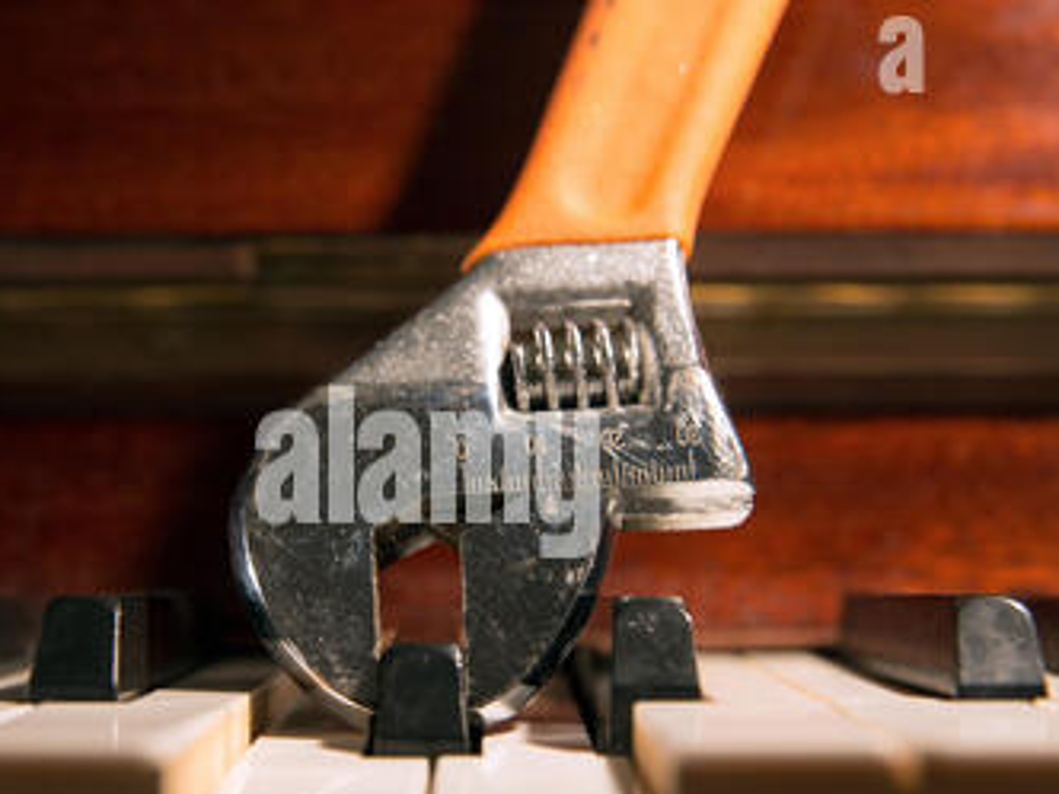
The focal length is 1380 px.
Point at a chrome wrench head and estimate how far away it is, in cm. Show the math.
Pixel: (486, 467)
Opposite edges: (256, 626), (690, 326)
Size in pixels = sqrt((690 - 256)^2 + (626 - 326)^2) = 528 px
Real size ≈ 6.2 cm
Distance from the camera = focal length * real size / size in pixels = 1380 * 6.2 / 528 = 16.2 cm
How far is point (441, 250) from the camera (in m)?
0.21
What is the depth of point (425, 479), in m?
0.16
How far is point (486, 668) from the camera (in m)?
0.16
